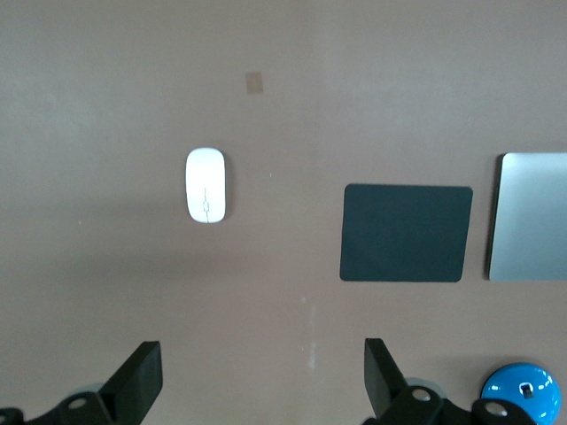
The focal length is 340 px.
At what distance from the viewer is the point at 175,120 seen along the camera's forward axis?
50.7cm

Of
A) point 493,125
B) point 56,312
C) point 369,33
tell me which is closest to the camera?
point 369,33

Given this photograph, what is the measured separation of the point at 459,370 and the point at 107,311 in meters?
0.626

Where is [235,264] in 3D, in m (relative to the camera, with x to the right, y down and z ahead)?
(-0.083, 0.078, 0.559)

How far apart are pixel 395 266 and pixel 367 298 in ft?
0.236

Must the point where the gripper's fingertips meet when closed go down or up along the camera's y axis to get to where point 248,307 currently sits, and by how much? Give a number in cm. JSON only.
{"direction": "down", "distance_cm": 9.1}

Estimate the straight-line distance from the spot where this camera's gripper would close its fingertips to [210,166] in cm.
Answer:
38.4

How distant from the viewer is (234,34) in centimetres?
48.3

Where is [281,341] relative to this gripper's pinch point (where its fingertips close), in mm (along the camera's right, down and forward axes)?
(2, 154, 428)

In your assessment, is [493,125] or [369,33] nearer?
[369,33]

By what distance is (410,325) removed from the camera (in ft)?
1.948

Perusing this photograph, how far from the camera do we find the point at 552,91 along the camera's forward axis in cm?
51.4

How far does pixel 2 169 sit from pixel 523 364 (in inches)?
36.22

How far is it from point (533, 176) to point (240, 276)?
0.496m

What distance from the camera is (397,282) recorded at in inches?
22.66

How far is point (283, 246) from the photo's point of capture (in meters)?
0.555

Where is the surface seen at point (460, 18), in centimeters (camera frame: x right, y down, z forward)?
(24.9, -28.4, 48.7)

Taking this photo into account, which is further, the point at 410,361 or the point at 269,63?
the point at 410,361

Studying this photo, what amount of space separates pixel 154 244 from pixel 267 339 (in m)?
0.247

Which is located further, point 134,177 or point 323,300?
point 323,300

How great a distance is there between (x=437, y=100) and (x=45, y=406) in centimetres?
83.6

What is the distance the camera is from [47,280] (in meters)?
0.553

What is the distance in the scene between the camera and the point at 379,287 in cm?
57.6

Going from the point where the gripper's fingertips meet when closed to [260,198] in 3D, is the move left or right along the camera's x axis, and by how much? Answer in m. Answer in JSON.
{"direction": "left", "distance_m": 0.029}

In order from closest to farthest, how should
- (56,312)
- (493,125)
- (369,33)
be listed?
(369,33) → (493,125) → (56,312)

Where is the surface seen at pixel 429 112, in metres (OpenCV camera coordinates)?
(0.216, -0.156, 0.516)

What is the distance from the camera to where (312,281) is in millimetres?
569
